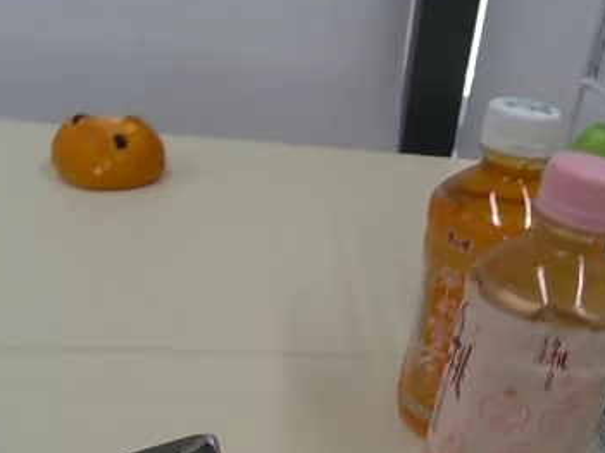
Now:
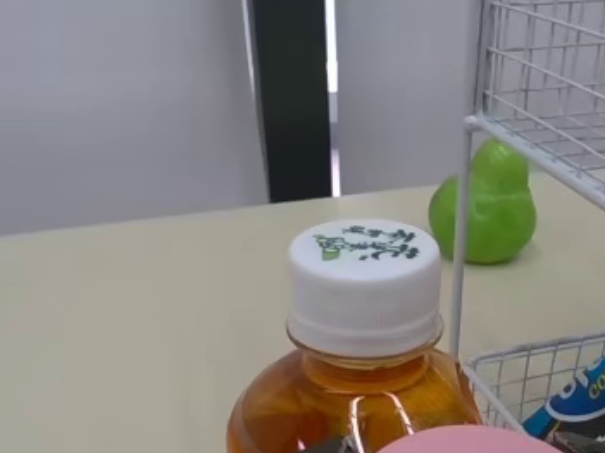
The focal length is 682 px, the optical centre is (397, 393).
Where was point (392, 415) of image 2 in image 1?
[522, 193]
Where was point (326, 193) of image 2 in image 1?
[447, 156]
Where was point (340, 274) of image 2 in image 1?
[516, 112]
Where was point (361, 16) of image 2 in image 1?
[505, 17]
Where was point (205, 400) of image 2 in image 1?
[356, 259]
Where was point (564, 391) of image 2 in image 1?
out of view
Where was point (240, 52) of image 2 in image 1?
[402, 30]
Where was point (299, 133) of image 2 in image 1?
[434, 104]
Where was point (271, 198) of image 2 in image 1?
[400, 154]
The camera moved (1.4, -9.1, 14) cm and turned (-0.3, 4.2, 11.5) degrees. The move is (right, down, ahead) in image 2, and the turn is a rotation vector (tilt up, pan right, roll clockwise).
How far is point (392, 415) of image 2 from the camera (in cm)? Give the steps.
In image 1: (522, 193)
Lens distortion: small
With the camera's turn undone = (522, 193) rotated by (0.3, -4.2, -11.5) degrees = (429, 175)
Disparity in y = 175 - 415 = -240 px
Pixels from centre = 175 - 393 = -218 px
Depth = (focal length · move down - pixels from centre · move ahead) / disparity = (682 · (-9.1) - (-218) · 14) / (-240) = (-6206.2 - (-3052)) / (-240) = -3154.2 / (-240) = 13.1 cm
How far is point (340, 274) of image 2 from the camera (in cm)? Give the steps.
In image 1: (516, 112)
Lens distortion: small
With the camera's turn undone = (516, 112) rotated by (0.3, -4.2, -11.5) degrees = (407, 97)
Disparity in y = 97 - 274 = -177 px
Pixels from centre = 97 - 393 = -296 px
Depth = (focal length · move down - pixels from centre · move ahead) / disparity = (682 · (-9.1) - (-296) · 14) / (-177) = (-6206.2 - (-4144)) / (-177) = -2062.2 / (-177) = 11.7 cm
